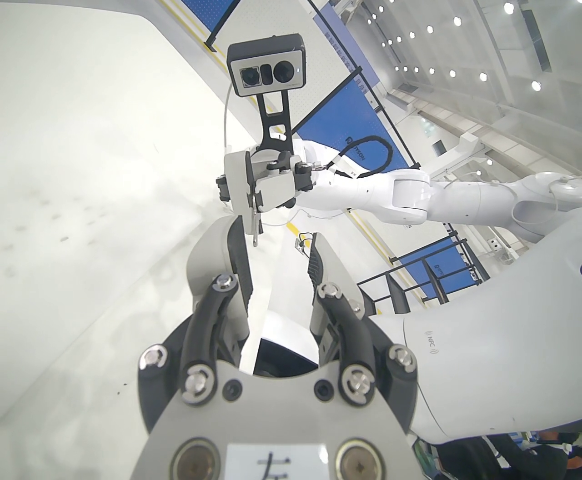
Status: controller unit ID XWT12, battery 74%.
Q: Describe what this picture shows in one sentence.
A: A robot's open gripper is seen from its wrist camera beside a pale surface, with another white arm carrying a gripper and a camera ahead, in a large hall with ceiling lights and blue panels.
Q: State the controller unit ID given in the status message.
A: XWT12
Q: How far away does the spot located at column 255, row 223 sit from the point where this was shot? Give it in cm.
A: 15.3 cm
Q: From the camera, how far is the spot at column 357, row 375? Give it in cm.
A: 6.2 cm
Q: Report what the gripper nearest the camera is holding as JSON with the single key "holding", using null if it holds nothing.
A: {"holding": null}
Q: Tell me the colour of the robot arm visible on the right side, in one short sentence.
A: The robot arm is white.
